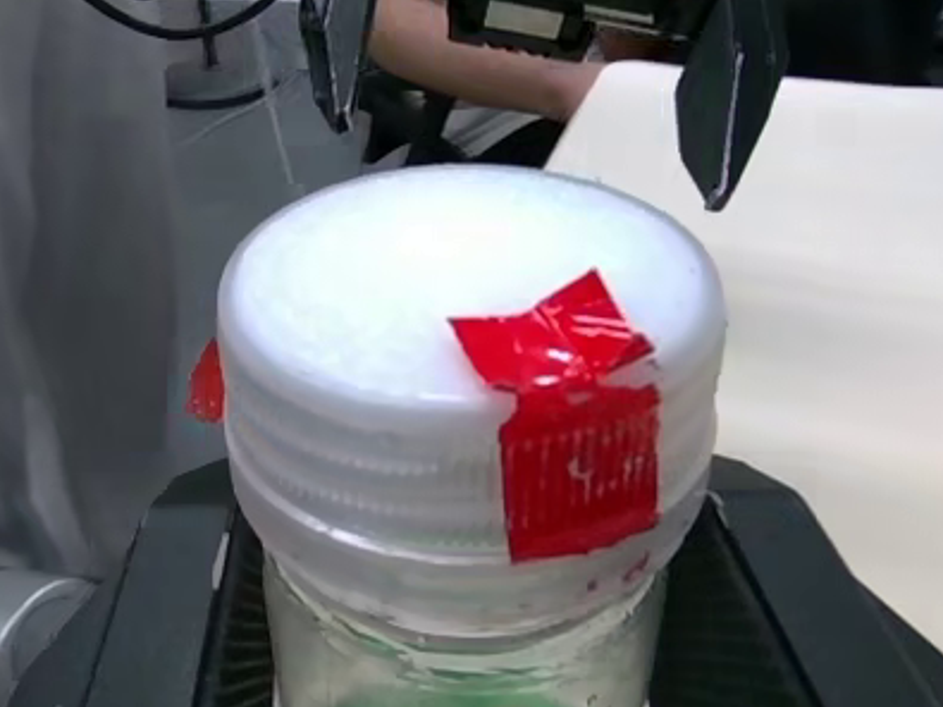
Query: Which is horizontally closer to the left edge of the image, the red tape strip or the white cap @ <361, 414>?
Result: The white cap
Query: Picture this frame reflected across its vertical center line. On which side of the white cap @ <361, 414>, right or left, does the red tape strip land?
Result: Left
